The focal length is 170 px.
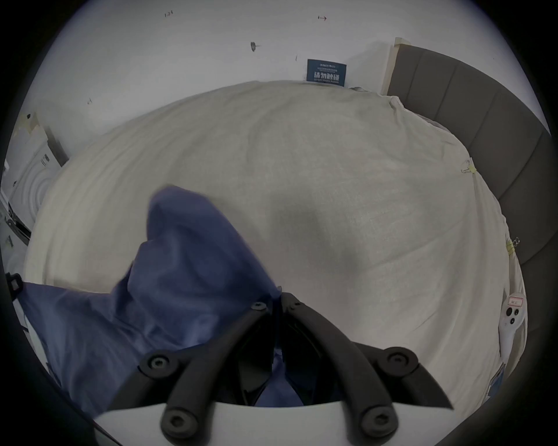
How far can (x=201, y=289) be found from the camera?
0.381 feet

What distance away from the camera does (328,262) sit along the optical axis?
0.127 meters

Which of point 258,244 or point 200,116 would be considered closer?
point 258,244

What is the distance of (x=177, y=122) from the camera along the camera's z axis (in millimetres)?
294

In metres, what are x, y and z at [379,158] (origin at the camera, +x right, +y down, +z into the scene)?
(0.142, -0.091, 0.194)

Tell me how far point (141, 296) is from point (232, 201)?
0.428 feet

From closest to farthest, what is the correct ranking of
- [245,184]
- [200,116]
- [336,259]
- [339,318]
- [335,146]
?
[339,318] → [336,259] → [245,184] → [335,146] → [200,116]

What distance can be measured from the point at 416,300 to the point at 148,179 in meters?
0.350

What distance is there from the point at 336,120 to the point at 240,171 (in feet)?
0.694

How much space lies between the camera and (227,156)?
0.658 feet

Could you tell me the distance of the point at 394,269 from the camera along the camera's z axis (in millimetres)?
119

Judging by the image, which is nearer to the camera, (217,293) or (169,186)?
(217,293)

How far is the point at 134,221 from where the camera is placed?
5.92 inches

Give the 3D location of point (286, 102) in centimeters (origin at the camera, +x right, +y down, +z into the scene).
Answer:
(1.8, -28.1, 31.7)

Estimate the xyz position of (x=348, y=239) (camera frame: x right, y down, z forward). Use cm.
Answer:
(6.1, 1.4, 13.6)

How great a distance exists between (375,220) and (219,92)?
0.616 m

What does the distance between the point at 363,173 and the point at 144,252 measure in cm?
25.8

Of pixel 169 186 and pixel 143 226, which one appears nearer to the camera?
pixel 143 226

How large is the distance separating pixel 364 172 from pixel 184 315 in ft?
0.777

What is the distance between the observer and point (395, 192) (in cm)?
16.2

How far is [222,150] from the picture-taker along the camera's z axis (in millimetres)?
208

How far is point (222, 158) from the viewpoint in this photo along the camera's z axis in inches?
7.82

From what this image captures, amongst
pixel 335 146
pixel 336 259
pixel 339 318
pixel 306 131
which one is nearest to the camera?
pixel 339 318
